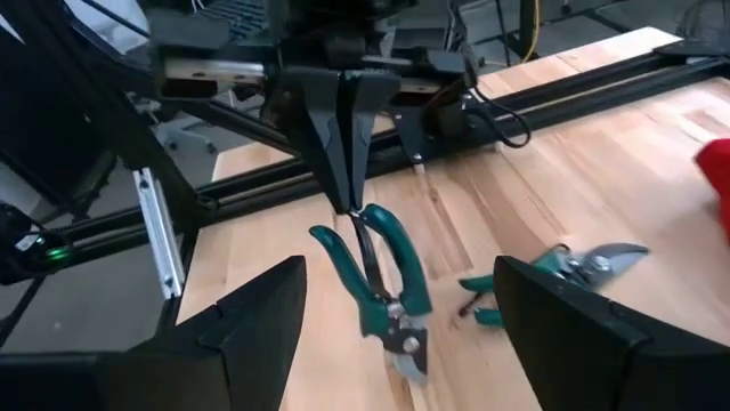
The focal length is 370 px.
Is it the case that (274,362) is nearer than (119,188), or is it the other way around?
(274,362)

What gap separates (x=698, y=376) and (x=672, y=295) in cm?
32.8

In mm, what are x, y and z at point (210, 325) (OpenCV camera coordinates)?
(-28, 21, 64)

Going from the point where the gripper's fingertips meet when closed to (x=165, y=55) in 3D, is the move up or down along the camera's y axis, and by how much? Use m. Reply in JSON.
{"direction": "up", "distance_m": 0.089}

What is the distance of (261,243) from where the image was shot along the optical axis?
455 mm

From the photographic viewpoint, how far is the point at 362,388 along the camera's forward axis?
11.87 inches

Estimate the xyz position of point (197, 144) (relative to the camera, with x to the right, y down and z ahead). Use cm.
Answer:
(-119.6, -42.2, 252.9)

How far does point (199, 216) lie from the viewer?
0.493 m

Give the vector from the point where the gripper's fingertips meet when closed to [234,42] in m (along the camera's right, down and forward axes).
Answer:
(-0.083, -0.104, 0.085)

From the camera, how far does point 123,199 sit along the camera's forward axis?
7.836 ft

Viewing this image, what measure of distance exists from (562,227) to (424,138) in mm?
206

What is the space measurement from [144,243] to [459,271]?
1.382ft

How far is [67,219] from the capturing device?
2.304 m

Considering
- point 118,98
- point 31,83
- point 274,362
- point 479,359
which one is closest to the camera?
point 274,362

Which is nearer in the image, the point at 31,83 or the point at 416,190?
the point at 416,190

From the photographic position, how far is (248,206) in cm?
49.9

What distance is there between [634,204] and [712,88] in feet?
0.829

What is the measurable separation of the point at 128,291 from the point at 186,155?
1056 mm

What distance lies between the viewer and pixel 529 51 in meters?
2.371

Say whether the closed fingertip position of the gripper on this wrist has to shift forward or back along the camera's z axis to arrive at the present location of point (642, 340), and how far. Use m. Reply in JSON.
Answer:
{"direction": "back", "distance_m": 0.049}

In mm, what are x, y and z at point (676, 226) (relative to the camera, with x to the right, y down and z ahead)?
(287, 19, 345)

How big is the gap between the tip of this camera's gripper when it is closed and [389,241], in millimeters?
100

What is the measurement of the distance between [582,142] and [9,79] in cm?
295.2

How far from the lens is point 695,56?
0.508 metres

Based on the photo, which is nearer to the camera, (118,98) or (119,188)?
(118,98)

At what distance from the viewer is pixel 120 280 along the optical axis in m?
1.790

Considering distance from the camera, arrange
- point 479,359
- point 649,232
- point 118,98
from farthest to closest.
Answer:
point 118,98 → point 649,232 → point 479,359
